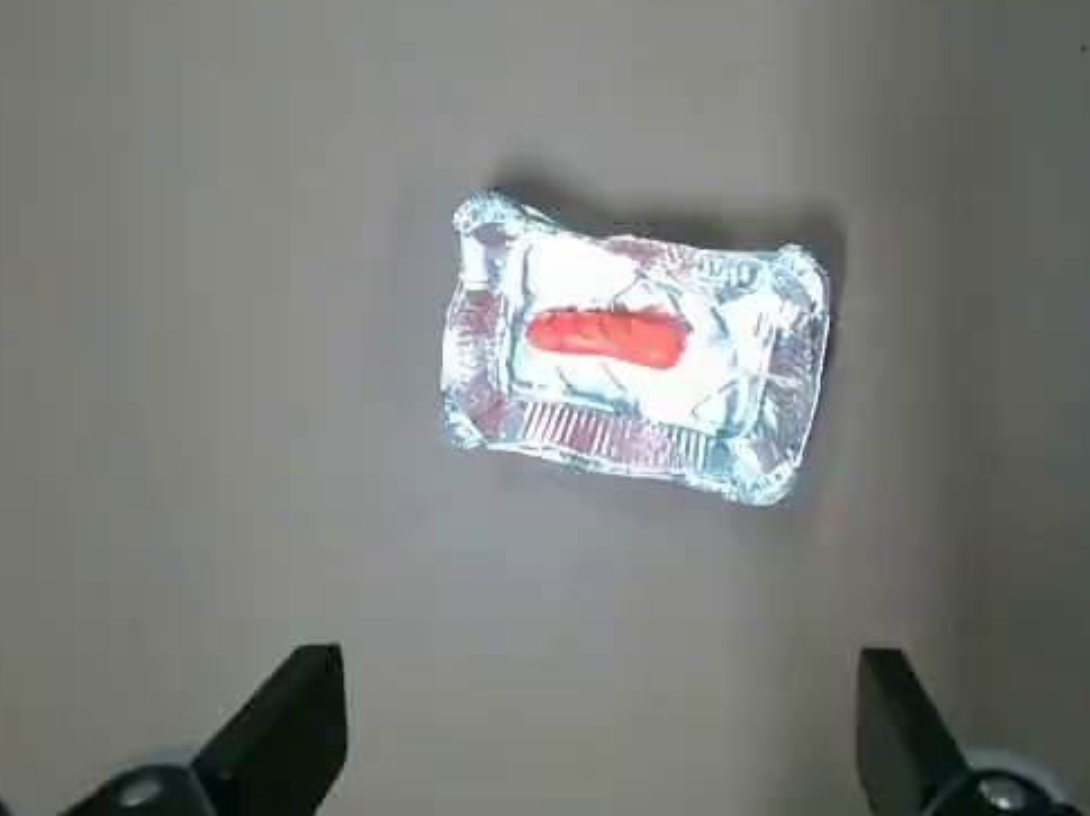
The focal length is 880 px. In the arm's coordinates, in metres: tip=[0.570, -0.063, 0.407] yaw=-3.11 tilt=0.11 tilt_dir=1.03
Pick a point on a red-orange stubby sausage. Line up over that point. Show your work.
Red-orange stubby sausage: at (607, 338)
Spot straight below the gripper: (689, 323)
Gap right in the image ~ -0.048 m
Gap up in the image ~ -0.008 m
Image right, in the arm's axes = (cos(yaw), sin(yaw)) = (cos(-3.11), sin(-3.11)) = (-1.000, -0.032)
Image up, in the arm's axes = (-sin(yaw), cos(yaw)) = (0.032, -1.000)
Move = gap right * image right + gap up * image up = -0.048 * (-1.000, -0.032) + (-0.008) * (0.032, -1.000) = (0.048, 0.010) m
Goal = tip + move = (0.570, -0.063) + (0.048, 0.010) = (0.618, -0.053) m
Length of the move = sqrt(0.048**2 + 0.010**2) = 0.049 m
Lined up already (within 0.02 m)? 0.049 >= 0.02, so no
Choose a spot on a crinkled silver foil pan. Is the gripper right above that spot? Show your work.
Crinkled silver foil pan: at (751, 457)
Spot straight below the gripper: (689, 323)
Gap right in the image ~ 0.039 m
Gap up in the image ~ -0.080 m
Image right, in the arm's axes = (cos(yaw), sin(yaw)) = (cos(-3.11), sin(-3.11)) = (-1.000, -0.032)
Image up, in the arm's axes = (-sin(yaw), cos(yaw)) = (0.032, -1.000)
Move = gap right * image right + gap up * image up = 0.039 * (-1.000, -0.032) + (-0.080) * (0.032, -1.000) = (-0.042, 0.079) m
Goal = tip + move = (0.570, -0.063) + (-0.042, 0.079) = (0.528, 0.016) m
Length of the move = sqrt((-0.042)**2 + 0.079**2) = 0.089 m
Lined up (within 0.02 m)? 0.089 >= 0.02, so no
